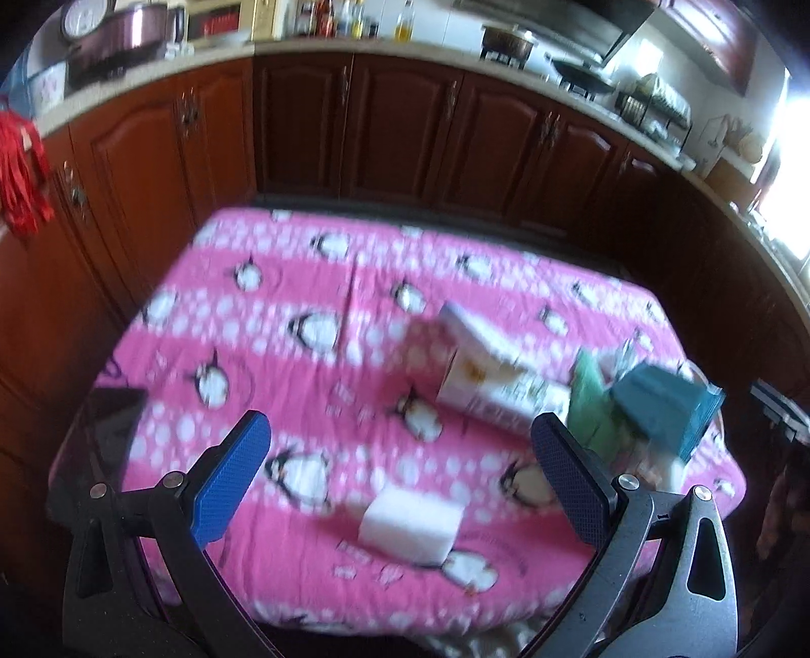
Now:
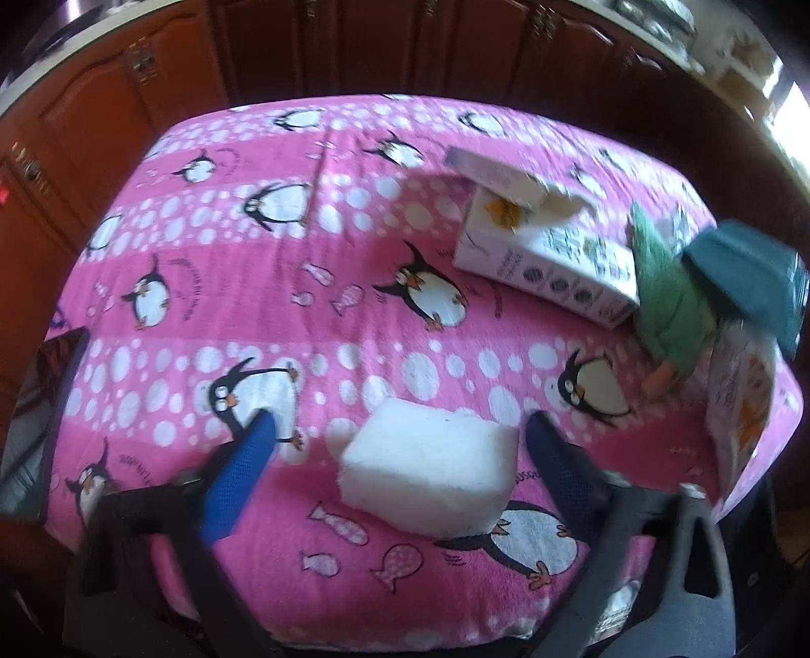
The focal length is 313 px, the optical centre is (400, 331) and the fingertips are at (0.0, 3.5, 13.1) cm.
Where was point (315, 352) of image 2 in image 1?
[340, 447]
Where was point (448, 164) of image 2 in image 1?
[443, 318]
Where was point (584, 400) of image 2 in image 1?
[518, 491]
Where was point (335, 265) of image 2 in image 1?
[356, 389]
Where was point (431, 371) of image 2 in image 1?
[415, 468]
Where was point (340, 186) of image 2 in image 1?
[362, 324]
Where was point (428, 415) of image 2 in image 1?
[410, 494]
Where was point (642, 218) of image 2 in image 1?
[584, 360]
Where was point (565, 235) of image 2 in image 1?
[515, 385]
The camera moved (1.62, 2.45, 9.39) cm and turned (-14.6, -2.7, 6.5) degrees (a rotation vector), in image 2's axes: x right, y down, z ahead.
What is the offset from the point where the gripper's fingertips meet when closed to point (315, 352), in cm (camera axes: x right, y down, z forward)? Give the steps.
In image 1: (340, 447)
Lens distortion: small
Corrected for the turn = (340, 447) rotated by (14.6, 2.7, -6.5) degrees = (367, 367)
Parallax in x = 367 − 315 = 52 px
Pixels from centre = 367 − 400 = -33 px
Depth = (focal length × move right − pixels from centre × move ahead) ÷ parallax = (313 × 1.62 − (-33) × 9.39) ÷ 52 = (507.06 − (-309.87)) ÷ 52 = 816.93 ÷ 52 = 15.7 cm
Right of the camera = (x − centre x) × depth ÷ focal length = (315 − 400) × 15.7 ÷ 313 = -4.3 cm
Down from the camera = (y − centre y) × depth ÷ focal length = (352 − 331) × 15.7 ÷ 313 = 1.1 cm
Offset = (right, down, depth) − fingertips = (-4.3, 1.1, 15.7) − (0.0, 3.5, 13.1) = (-4.3, -2.4, 2.6) cm
Between the fingers? no
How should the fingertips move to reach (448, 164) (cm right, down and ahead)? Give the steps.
In image 1: (443, 318)
Lens distortion: too large to triangulate
Estimated depth ≈ 20.3 cm
Right of the camera ≈ 3.5 cm
Down from the camera ≈ -12.2 cm
Offset = (right, down, depth) − fingertips = (3.5, -12.2, 20.3) − (0.0, 3.5, 13.1) = (3.5, -15.7, 7.2) cm
Between the fingers? no
